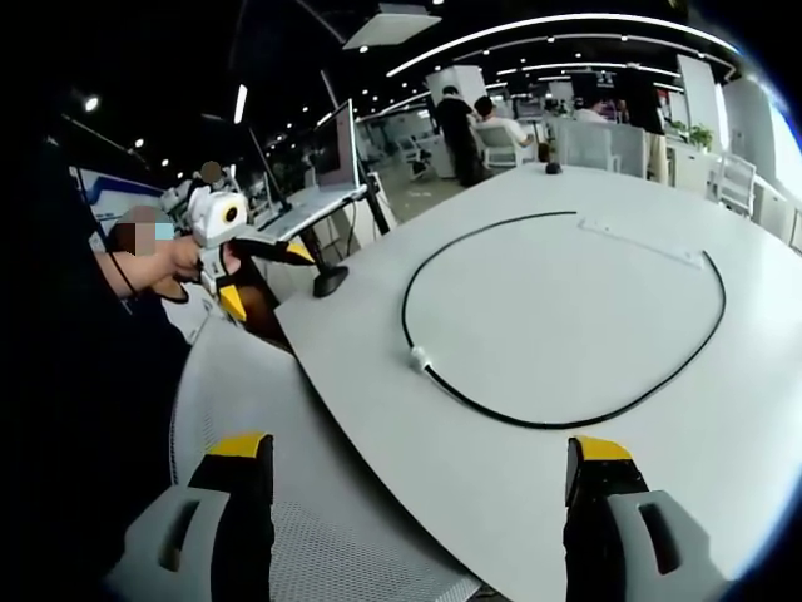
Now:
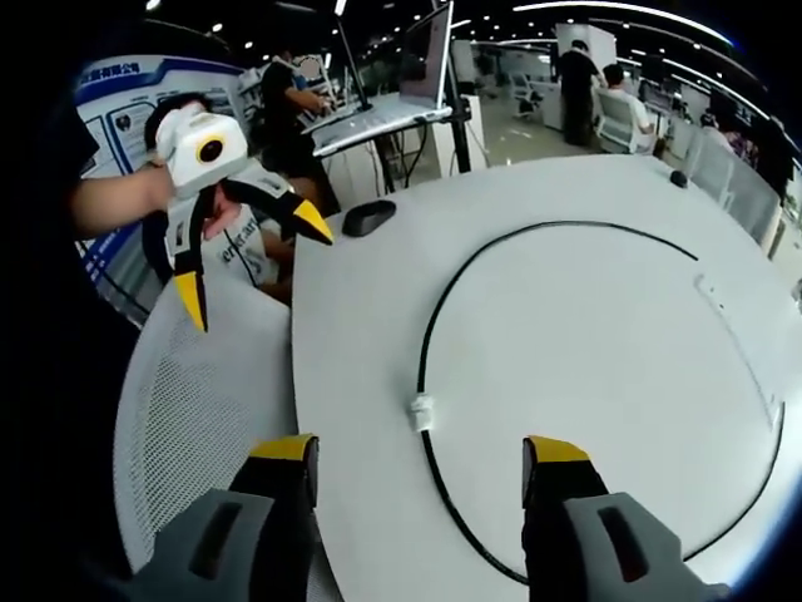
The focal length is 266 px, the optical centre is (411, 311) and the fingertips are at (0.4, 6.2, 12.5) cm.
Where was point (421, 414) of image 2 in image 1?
[419, 359]
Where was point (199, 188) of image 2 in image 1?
[220, 242]
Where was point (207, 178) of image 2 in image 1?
[226, 235]
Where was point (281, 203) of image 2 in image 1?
[276, 247]
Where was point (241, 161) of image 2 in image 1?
[244, 225]
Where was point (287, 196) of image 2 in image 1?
[279, 243]
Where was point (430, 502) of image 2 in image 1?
[451, 406]
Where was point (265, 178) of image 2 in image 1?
[260, 235]
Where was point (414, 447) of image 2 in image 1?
[423, 379]
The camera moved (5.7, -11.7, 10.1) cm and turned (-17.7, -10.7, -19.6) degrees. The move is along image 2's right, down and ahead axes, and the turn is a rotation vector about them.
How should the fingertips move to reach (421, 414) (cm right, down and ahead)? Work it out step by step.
Match in image 1: (419, 359)
Lens distortion: small
Without the rotation = (419, 359) rotated by (17.7, 10.7, 19.6) degrees = (466, 286)
Shift in y = 286 - 414 = -128 px
Pixels from centre = 286 - 311 = -25 px
Depth = (focal length × move down - pixels from centre × move ahead) / shift = (266 × (-11.7) - (-25) × 10.1) / (-128) = (-3112.2 - (-252.5)) / (-128) = -2859.7 / (-128) = 22.3 cm
Right of the camera ≈ 0.8 cm
Down from the camera ≈ 9.1 cm
Offset = (right, down, depth) - fingertips = (0.8, 9.1, 22.3) - (0.4, 6.2, 12.5) = (0.4, 2.9, 9.8) cm
If I closed now, would that point be between the fingertips? no
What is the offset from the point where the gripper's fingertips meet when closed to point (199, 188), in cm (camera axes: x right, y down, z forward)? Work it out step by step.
Match in image 1: (220, 242)
Lens distortion: too large to triangulate
Depth by eye ≈ 16.2 cm
Right of the camera ≈ -19.0 cm
Down from the camera ≈ -11.0 cm
Offset = (right, down, depth) - fingertips = (-19.0, -11.0, 16.2) - (0.4, 6.2, 12.5) = (-19.4, -17.2, 3.7) cm
If I closed now, would that point be between the fingertips? no
